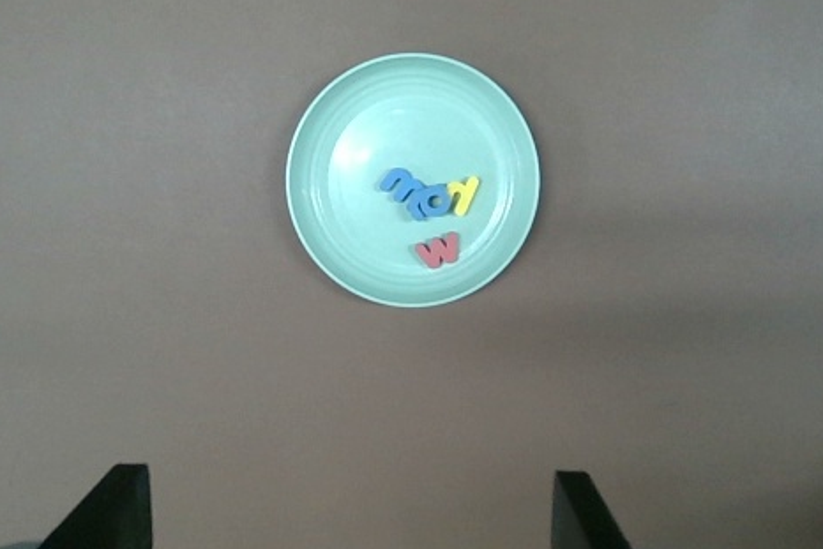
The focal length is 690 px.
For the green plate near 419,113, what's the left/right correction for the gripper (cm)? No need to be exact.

The left/right displacement of the green plate near 419,113 relative to the tool tip is 3 cm right.

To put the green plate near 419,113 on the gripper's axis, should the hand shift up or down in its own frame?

For pointing at the green plate near 419,113, the required vertical shift in gripper coordinates is up.

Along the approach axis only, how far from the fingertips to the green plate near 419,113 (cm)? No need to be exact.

The gripper's remaining advance to be level with the green plate near 419,113 is 40 cm.

